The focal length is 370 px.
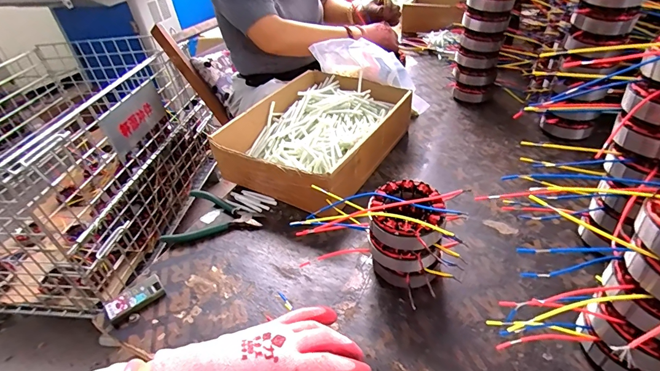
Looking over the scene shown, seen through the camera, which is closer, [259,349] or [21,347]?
[259,349]

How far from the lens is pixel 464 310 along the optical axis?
0.435 meters

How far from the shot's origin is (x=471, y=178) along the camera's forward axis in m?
0.618

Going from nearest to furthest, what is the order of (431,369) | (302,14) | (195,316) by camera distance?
(431,369)
(195,316)
(302,14)

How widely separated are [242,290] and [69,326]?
92.4cm

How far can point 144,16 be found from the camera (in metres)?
1.700

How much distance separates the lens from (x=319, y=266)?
499 millimetres

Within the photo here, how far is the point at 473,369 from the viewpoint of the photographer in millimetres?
384

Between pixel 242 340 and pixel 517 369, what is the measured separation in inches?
10.95

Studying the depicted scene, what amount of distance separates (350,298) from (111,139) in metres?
0.838

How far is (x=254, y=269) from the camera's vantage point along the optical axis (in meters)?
0.506

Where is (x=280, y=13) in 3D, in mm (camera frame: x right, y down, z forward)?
(-122, -424, 885)

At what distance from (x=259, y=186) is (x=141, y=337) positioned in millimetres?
263

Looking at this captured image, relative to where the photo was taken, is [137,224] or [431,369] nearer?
[431,369]

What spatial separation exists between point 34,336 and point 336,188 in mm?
1132

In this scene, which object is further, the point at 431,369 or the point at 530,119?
the point at 530,119

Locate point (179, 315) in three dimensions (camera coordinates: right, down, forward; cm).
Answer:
(-18.6, 16.0, 46.0)

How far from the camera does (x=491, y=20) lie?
69.8 centimetres

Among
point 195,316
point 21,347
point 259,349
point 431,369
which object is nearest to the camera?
point 259,349

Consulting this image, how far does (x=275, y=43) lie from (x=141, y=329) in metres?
0.679

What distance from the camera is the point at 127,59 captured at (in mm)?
1345

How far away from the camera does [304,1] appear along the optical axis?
983 mm

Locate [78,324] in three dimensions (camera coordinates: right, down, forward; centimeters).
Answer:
(-74.3, 41.0, 110.2)
